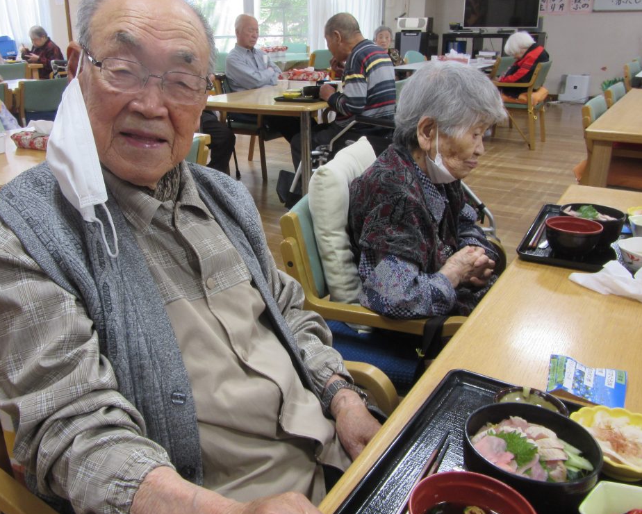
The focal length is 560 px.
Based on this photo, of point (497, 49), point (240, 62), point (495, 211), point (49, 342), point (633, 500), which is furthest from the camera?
point (497, 49)

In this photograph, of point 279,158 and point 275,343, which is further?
point 279,158

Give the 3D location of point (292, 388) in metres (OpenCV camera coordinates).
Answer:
(-0.06, 0.26, 1.08)

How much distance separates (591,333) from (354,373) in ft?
1.65

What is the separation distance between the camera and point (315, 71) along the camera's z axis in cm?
571

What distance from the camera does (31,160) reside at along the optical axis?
236cm

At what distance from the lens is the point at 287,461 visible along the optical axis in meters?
1.03

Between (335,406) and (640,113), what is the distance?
3100 millimetres

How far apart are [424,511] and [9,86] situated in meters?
5.40

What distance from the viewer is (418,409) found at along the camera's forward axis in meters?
0.83

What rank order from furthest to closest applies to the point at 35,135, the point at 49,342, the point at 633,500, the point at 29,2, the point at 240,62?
1. the point at 29,2
2. the point at 240,62
3. the point at 35,135
4. the point at 49,342
5. the point at 633,500

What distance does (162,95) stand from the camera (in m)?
0.96

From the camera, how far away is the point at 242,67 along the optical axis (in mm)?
5229

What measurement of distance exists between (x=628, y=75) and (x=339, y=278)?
5.48 metres

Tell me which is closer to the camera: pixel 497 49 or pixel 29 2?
pixel 29 2

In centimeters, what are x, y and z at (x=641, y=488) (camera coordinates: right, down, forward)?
(36, 26, 62)

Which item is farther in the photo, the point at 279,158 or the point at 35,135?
the point at 279,158

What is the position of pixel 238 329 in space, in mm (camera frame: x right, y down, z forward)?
(-151, 133, 1022)

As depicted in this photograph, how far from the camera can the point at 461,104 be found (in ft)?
5.00

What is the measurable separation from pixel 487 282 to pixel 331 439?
0.86 metres

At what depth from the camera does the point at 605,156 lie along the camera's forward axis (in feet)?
9.19

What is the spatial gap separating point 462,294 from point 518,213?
2.67 metres

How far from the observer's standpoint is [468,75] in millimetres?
1544
